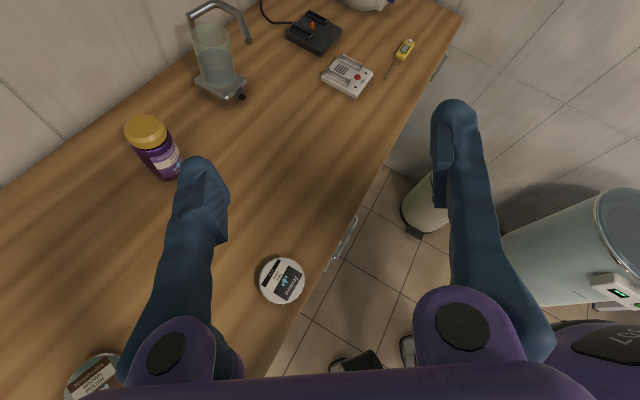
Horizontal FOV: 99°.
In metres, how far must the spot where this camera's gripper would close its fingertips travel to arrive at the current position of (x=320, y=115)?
0.514

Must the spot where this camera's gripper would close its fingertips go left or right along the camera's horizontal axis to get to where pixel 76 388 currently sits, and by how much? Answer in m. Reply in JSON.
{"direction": "left", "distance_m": 0.299}

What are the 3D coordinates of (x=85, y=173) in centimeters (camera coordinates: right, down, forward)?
(-40.6, -4.6, 47.9)

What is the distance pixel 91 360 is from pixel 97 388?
0.035 m

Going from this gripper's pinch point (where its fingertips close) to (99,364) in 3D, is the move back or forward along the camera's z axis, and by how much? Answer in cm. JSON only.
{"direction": "forward", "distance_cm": 21.9}

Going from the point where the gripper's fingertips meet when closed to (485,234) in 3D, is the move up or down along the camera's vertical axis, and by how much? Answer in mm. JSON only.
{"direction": "down", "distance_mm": 31}

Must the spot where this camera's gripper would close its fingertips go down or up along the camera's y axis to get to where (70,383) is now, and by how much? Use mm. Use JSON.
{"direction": "down", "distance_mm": 248}

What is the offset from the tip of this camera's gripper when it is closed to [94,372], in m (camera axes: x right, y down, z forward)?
(-0.284, 0.240, 0.215)

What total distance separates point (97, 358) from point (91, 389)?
0.034 meters

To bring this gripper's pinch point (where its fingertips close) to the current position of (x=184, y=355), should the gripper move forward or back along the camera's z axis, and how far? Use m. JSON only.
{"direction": "back", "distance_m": 0.072}

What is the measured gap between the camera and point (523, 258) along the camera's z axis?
1129mm

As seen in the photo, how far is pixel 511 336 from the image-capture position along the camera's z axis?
0.050m

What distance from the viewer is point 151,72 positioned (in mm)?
585

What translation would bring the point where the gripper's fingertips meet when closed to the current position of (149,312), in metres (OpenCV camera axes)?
(-0.047, 0.053, -0.058)

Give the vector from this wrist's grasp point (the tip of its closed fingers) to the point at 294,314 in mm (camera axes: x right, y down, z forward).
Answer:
(-40, 202, 302)

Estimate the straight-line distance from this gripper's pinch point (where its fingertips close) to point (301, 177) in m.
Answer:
0.412

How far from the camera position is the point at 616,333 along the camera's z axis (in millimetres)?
356

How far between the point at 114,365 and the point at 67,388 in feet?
0.169

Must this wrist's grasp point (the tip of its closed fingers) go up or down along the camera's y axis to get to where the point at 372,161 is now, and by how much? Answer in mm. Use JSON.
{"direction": "up", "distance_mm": 60}

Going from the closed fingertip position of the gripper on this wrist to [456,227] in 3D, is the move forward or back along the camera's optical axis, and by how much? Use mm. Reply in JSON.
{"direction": "back", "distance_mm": 60}
